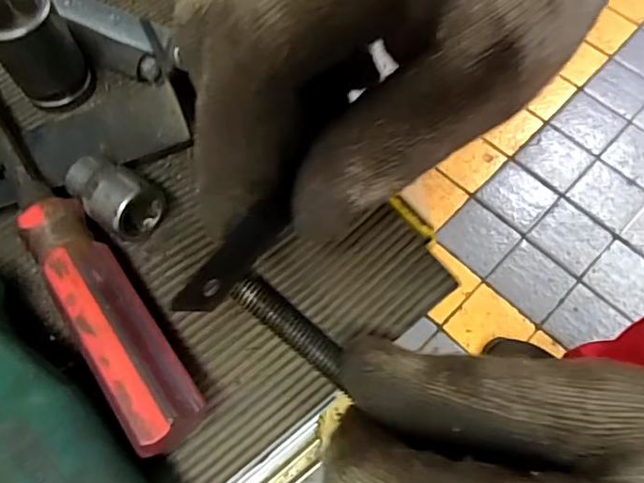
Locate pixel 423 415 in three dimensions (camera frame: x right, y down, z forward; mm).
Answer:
(26, 45, 136)

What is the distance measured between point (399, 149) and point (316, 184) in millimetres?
24

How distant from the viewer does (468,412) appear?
0.437ft

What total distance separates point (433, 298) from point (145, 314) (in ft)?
0.281

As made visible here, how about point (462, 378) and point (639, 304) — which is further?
point (639, 304)

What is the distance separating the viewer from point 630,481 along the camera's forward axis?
10.7 cm

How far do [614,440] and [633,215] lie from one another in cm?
132.3

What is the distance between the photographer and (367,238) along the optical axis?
0.171m

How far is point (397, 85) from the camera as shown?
14.2cm

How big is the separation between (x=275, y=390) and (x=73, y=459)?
0.190 ft

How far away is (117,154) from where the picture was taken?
7.24 inches

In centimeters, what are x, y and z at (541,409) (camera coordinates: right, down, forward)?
(5.3, 4.1, 12.9)

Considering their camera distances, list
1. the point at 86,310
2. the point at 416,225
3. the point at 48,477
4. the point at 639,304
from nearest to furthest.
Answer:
1. the point at 48,477
2. the point at 86,310
3. the point at 416,225
4. the point at 639,304

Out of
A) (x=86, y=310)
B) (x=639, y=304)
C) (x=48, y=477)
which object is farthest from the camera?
(x=639, y=304)

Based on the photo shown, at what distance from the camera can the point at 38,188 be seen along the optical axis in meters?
0.166

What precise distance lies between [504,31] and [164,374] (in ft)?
0.413

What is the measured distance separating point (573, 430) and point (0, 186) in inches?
7.38

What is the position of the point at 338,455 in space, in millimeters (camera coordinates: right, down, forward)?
(4, 52, 127)

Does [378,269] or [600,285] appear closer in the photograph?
[378,269]

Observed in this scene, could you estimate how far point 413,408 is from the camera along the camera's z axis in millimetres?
137

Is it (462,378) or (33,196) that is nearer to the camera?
(462,378)

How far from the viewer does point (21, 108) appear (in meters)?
0.199

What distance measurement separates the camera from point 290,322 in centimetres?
15.8
